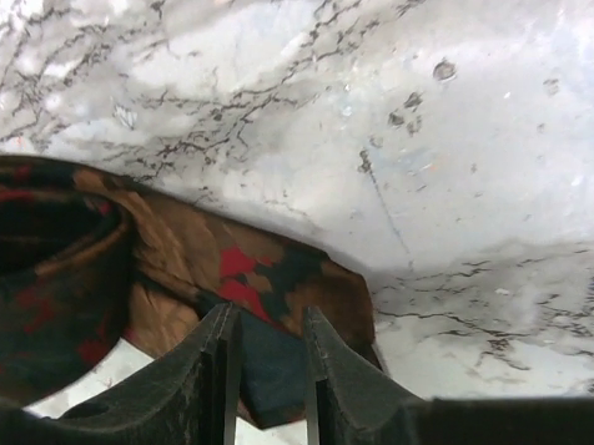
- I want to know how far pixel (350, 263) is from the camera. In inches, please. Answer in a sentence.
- The range from the camera to pixel (350, 263) is 6.7 in.
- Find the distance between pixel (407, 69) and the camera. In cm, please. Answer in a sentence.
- The camera sees pixel (407, 69) at a depth of 14.9 cm.
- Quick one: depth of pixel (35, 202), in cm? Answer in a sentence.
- Relative to the camera, pixel (35, 202) sits at a depth of 18.3 cm.
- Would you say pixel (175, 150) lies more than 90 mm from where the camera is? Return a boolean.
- True
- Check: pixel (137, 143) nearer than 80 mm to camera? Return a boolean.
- False
